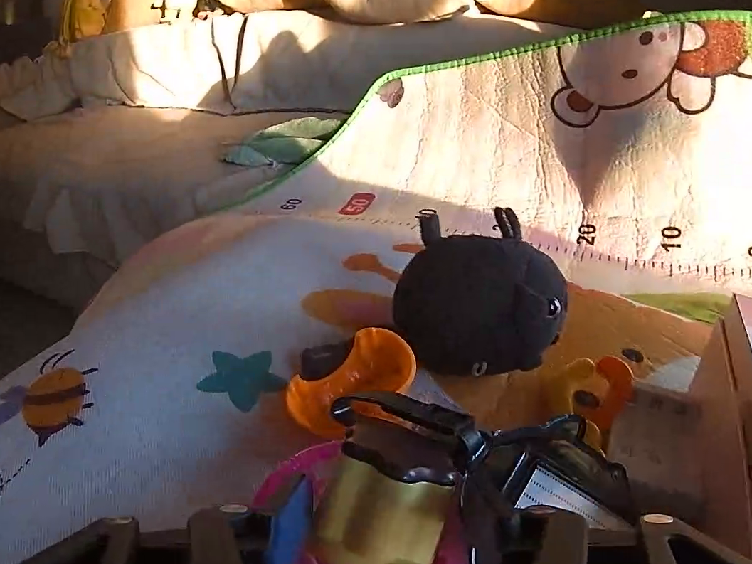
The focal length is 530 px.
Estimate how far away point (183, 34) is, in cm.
132.6
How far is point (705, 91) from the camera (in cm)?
43.4
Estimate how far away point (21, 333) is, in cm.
111.0
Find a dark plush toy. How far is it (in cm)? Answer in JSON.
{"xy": [478, 304], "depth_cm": 24.7}
